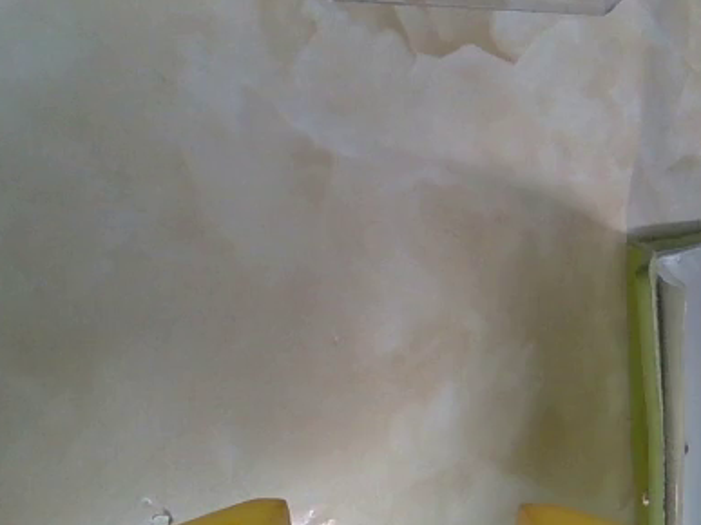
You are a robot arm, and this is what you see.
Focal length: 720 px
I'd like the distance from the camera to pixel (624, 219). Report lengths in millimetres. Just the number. 212
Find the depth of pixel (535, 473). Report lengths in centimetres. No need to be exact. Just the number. 19
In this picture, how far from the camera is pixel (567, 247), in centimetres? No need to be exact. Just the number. 19
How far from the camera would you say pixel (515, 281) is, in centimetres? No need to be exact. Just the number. 18
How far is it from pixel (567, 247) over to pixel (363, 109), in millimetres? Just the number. 77
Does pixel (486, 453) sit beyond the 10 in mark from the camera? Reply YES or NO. NO
